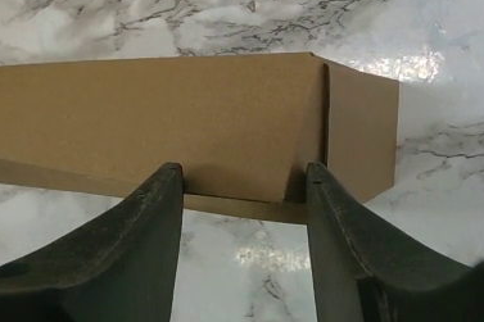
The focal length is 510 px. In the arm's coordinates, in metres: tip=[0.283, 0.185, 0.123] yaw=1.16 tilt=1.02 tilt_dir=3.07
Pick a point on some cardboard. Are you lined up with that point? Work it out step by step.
Cardboard: pixel (86, 126)
Spot straight below the gripper: (244, 176)
Error right in the image ~ -0.065 m
Error up in the image ~ 0.016 m
Image right, in the arm's axes = (cos(yaw), sin(yaw)) = (cos(1.16), sin(1.16)) = (0.399, 0.917)
Image up, in the arm's axes = (-sin(yaw), cos(yaw)) = (-0.917, 0.399)
Move = error right * image right + error up * image up = -0.065 * (0.399, 0.917) + 0.016 * (-0.917, 0.399) = (-0.041, -0.053) m
Goal = tip + move = (0.283, 0.185) + (-0.041, -0.053) = (0.242, 0.132) m
Length of the move = sqrt((-0.041)**2 + (-0.053)**2) = 0.067 m
Lined up (within 0.02 m)? 0.067 >= 0.02, so no
